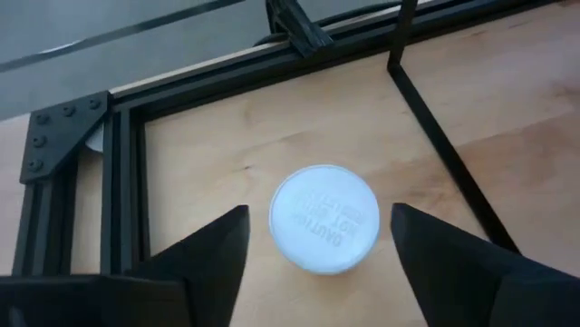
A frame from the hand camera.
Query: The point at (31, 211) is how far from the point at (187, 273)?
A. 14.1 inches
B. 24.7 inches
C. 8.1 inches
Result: C.
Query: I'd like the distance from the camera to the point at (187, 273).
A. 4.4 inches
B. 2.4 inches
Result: B.
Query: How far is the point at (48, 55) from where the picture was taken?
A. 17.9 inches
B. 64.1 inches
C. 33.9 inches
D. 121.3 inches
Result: B.
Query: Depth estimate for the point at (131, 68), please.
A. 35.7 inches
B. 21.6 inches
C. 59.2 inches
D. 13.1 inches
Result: C.
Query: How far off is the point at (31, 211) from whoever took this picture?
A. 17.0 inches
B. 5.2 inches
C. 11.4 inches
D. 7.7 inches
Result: D.
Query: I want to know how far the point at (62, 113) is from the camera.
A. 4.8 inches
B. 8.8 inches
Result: B.
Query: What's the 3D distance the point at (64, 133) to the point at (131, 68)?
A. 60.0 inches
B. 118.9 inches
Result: A.
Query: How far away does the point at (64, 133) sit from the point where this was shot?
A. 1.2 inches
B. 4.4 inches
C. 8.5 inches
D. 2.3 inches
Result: C.
